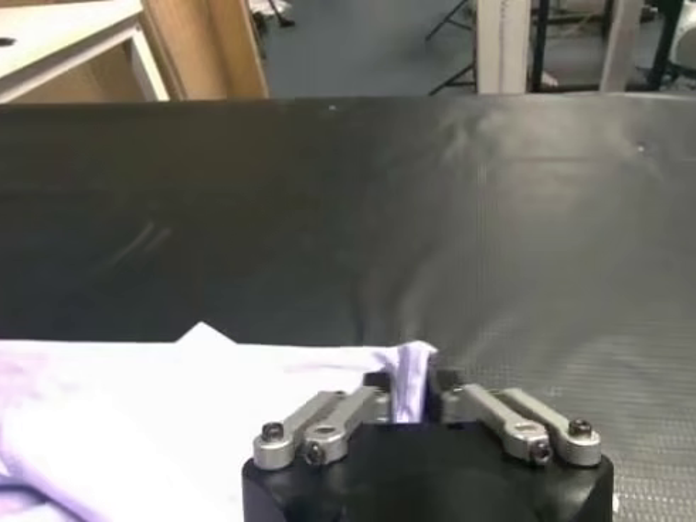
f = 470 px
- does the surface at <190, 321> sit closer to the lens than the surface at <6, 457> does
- Nope.
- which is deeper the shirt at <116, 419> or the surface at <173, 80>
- The surface at <173, 80>.
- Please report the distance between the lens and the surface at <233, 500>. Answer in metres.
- 0.227 meters.
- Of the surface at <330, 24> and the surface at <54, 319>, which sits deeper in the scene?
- The surface at <330, 24>.
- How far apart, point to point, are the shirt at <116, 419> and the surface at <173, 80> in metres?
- 1.990 meters.
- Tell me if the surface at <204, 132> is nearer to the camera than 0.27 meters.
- Nope.
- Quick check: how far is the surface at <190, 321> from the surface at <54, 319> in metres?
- 0.093 meters.
